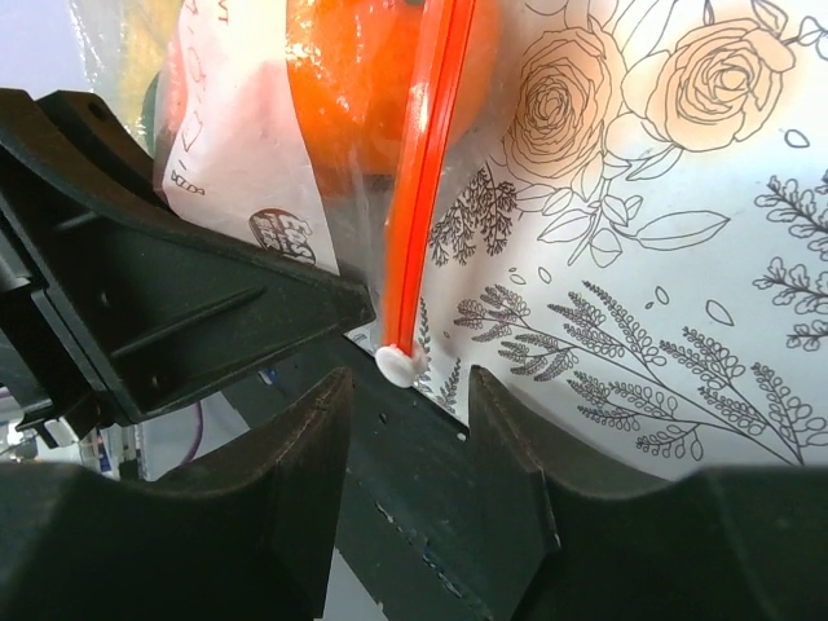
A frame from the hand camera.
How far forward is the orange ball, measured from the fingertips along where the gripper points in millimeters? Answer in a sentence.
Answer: Along where the gripper points, the separation between its tips and the orange ball is 35 mm.
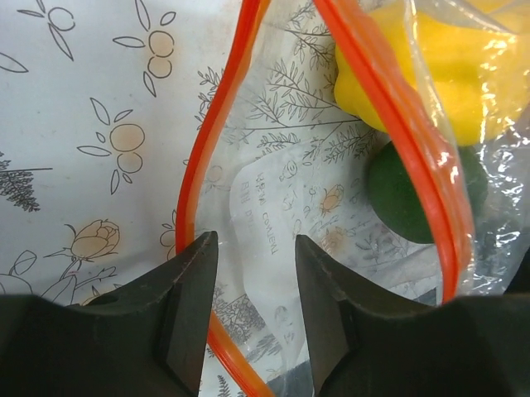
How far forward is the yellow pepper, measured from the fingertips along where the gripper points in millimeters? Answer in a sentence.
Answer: Along where the gripper points, the separation between its tips and the yellow pepper is 50 mm.
